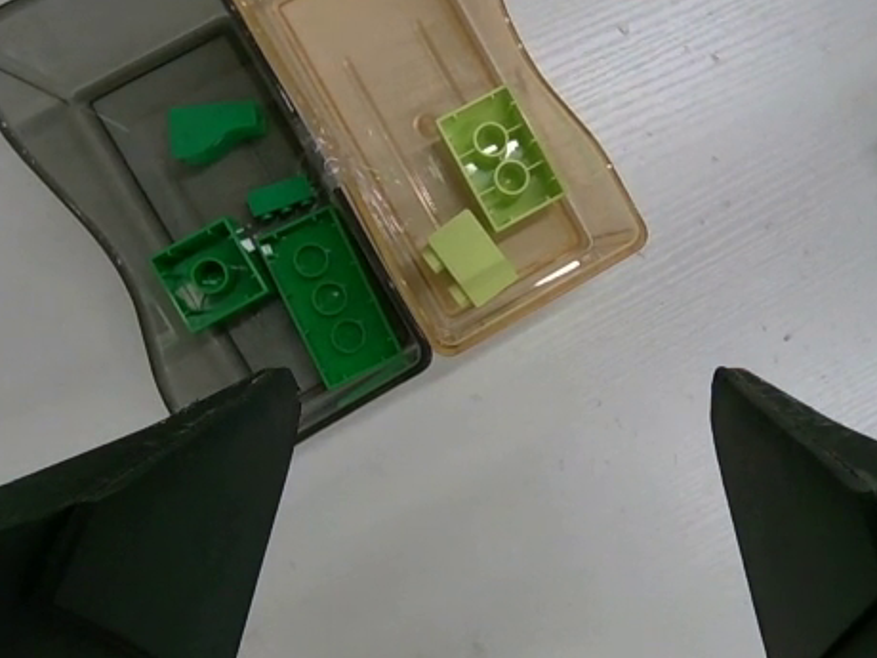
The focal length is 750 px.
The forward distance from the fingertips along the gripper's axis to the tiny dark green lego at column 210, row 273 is 10.3 cm.
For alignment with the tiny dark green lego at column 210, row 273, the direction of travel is left.
